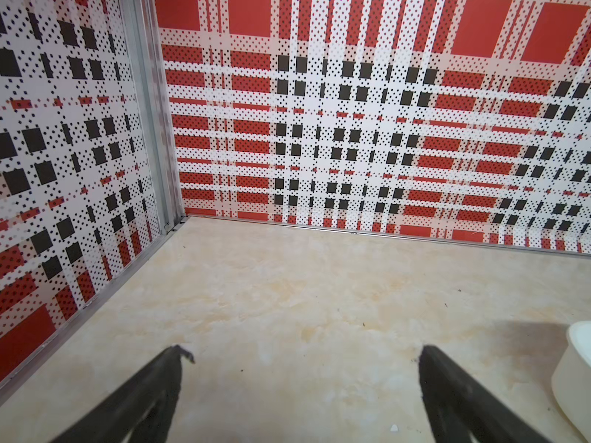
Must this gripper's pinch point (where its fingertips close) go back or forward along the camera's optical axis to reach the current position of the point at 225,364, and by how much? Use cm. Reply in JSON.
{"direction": "forward", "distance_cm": 15.4}

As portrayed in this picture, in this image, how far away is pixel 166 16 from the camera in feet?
1.33

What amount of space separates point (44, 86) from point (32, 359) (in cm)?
28.2

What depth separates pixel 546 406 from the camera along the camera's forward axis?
230 mm

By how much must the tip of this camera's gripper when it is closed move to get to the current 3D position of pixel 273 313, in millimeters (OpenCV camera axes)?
(-27, 57, 216)

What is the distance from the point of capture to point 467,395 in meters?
0.07

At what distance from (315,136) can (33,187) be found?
0.40 meters

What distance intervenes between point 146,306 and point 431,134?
529mm

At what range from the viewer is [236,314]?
0.30 m

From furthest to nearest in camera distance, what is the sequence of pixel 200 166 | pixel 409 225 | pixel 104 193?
pixel 409 225 > pixel 200 166 > pixel 104 193

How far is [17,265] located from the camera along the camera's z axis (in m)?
0.26

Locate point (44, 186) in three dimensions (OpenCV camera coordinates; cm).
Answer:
(-28.3, -3.7, 28.4)

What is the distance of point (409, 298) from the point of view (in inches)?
13.74

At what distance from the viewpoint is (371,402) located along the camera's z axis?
0.23 meters

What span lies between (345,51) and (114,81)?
36.1 centimetres

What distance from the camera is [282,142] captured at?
48.5 cm

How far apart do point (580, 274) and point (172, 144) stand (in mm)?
776

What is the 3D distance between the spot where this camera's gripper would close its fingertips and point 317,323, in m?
0.22

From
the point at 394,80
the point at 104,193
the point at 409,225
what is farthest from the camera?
the point at 409,225

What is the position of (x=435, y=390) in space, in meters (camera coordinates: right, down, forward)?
(0.047, 0.053, 0.083)

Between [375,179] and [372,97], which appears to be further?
[375,179]

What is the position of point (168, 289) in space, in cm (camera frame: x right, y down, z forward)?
(-16.9, 8.6, 33.7)

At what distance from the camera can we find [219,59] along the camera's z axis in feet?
1.40

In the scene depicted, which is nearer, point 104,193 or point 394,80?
point 104,193

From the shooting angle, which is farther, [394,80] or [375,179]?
[375,179]

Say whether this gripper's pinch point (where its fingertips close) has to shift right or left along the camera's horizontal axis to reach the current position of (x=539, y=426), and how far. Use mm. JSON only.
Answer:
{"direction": "right", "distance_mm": 213}

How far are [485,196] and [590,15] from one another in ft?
0.95
